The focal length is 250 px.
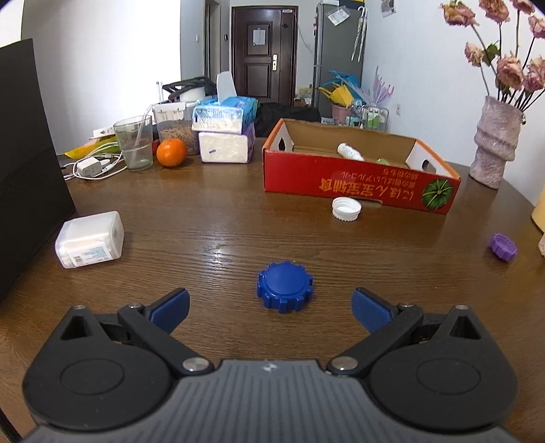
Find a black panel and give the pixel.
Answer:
(27, 164)

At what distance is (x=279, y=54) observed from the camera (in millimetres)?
3778

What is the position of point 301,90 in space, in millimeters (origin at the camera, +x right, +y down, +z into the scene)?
(539, -2417, 4037)

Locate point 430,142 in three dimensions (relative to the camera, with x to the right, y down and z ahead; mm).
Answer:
(928, -494, 1222)

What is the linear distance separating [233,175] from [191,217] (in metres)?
0.14

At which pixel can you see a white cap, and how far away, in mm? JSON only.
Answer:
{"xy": [346, 209], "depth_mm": 340}

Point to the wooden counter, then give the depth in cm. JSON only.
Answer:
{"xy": [211, 218], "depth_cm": 34.1}

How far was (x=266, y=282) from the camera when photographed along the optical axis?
23.0 cm

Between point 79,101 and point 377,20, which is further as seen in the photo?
point 79,101

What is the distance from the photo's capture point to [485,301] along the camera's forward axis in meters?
0.22

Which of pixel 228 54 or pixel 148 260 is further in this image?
pixel 228 54

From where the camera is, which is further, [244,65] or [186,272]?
[244,65]

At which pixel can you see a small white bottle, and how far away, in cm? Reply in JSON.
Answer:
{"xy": [350, 152], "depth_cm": 50.2}

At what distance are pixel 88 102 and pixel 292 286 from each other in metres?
3.50

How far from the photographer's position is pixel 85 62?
77.97 inches

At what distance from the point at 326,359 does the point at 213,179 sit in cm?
35.0

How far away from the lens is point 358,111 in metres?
1.88

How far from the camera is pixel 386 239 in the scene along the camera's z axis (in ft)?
1.02

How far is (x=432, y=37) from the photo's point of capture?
38.10 inches

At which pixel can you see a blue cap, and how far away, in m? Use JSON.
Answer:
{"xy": [284, 287], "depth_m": 0.225}

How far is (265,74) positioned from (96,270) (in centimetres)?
469.3

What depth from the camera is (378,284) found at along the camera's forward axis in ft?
0.82

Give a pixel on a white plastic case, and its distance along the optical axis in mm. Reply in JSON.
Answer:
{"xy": [90, 239], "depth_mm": 240}
